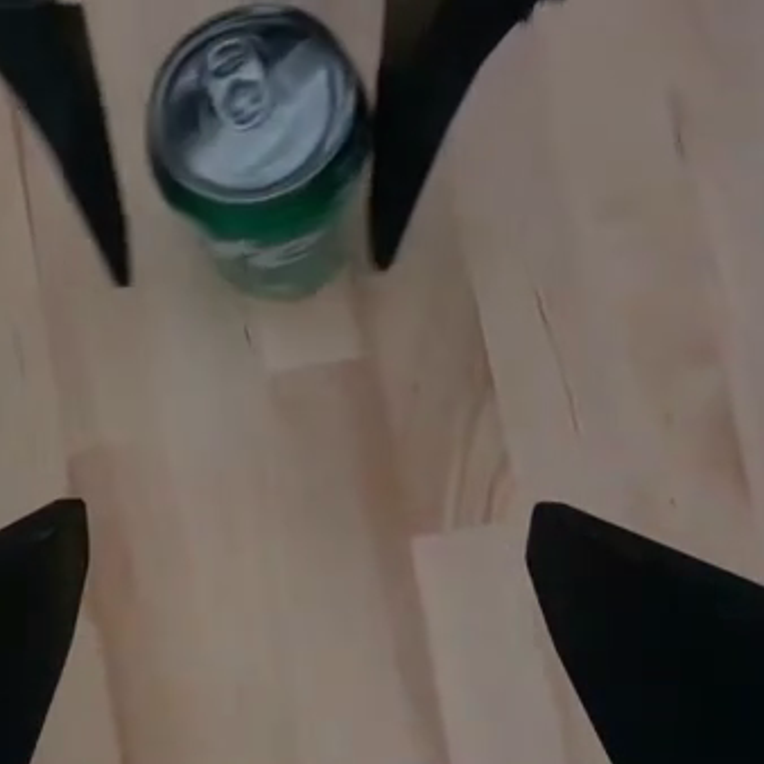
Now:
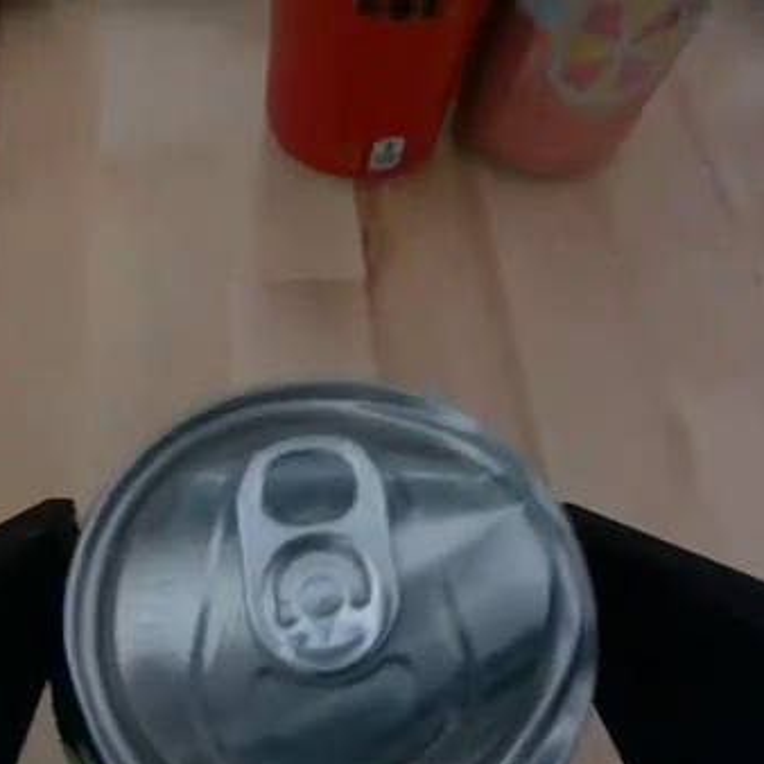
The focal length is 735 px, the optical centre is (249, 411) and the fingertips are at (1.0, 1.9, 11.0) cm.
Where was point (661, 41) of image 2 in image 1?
out of view
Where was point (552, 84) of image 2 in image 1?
out of view
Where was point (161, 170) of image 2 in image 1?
out of view
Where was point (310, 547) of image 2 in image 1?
[240, 86]
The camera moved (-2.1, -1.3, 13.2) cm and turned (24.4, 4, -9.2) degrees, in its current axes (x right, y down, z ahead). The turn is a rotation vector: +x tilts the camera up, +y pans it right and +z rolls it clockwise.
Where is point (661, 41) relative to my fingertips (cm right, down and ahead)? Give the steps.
Same point in image 1: out of view, so can't triangulate
Depth ≈ 21.2 cm
Right of the camera ≈ 12.0 cm
Down from the camera ≈ -10.8 cm
Offset = (right, down, depth) - fingertips = (12.0, -10.8, 21.2) - (1.0, 1.9, 11.0) = (11.0, -12.7, 10.2) cm
Between the fingers? no
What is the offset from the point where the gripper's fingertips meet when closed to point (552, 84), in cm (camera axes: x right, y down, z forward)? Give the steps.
Same point in image 1: out of view, so can't triangulate
Depth ≈ 22.7 cm
Right of the camera ≈ 9.5 cm
Down from the camera ≈ -10.2 cm
Offset = (right, down, depth) - fingertips = (9.5, -10.2, 22.7) - (1.0, 1.9, 11.0) = (8.5, -12.1, 11.7) cm
Between the fingers? no
